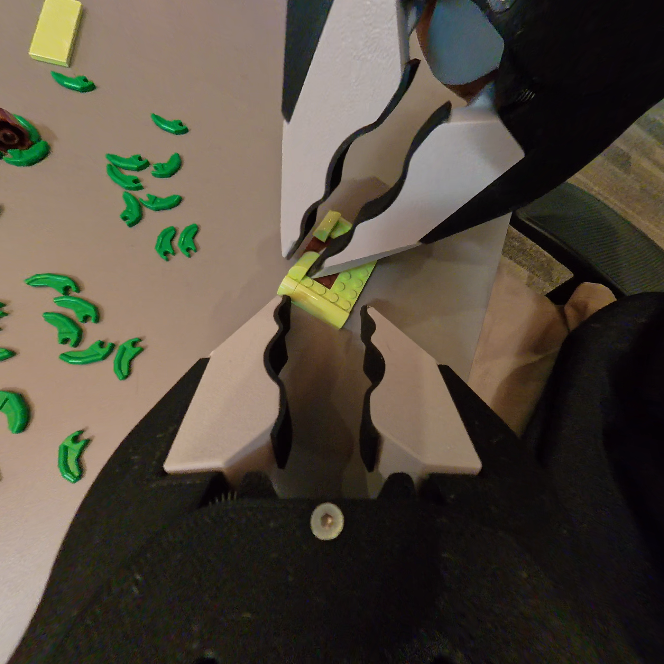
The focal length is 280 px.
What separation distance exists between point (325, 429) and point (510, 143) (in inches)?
5.24

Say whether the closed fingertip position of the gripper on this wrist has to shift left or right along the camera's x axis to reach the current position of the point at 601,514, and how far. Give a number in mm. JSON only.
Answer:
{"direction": "right", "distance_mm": 128}

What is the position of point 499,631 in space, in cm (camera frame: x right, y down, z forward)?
(2.3, 4.2, 3.9)

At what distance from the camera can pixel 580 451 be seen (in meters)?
0.15

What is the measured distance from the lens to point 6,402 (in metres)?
0.11

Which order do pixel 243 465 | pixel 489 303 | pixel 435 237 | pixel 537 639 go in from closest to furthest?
pixel 537 639 → pixel 243 465 → pixel 435 237 → pixel 489 303

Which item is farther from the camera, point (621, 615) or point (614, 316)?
point (614, 316)

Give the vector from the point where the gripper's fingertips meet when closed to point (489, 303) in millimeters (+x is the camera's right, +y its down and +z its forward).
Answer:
(138, -10, 91)

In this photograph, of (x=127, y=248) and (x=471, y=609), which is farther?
(x=127, y=248)

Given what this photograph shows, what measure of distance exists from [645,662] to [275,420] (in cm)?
17.4

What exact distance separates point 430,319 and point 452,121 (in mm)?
113

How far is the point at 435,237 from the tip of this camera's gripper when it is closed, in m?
0.06

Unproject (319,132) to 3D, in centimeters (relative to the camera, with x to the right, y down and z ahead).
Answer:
(-0.4, -6.7, 9.3)

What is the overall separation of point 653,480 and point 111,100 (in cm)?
33.6

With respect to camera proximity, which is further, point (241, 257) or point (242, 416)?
point (241, 257)

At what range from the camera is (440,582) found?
0.142ft

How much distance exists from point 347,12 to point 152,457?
12.0cm

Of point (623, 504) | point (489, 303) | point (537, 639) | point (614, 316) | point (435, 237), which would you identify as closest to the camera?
point (537, 639)

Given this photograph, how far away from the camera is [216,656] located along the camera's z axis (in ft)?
0.12

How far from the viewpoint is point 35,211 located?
132mm

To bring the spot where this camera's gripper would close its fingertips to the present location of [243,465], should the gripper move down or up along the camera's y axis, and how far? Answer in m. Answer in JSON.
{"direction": "down", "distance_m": 0.045}

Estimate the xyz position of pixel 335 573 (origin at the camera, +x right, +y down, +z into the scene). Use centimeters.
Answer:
(0.1, 3.8, 4.4)

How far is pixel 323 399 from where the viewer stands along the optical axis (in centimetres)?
14.6

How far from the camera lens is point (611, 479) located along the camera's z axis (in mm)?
137

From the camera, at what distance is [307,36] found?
77mm

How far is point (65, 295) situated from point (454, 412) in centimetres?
16.6

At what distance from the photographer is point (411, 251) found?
0.19 m
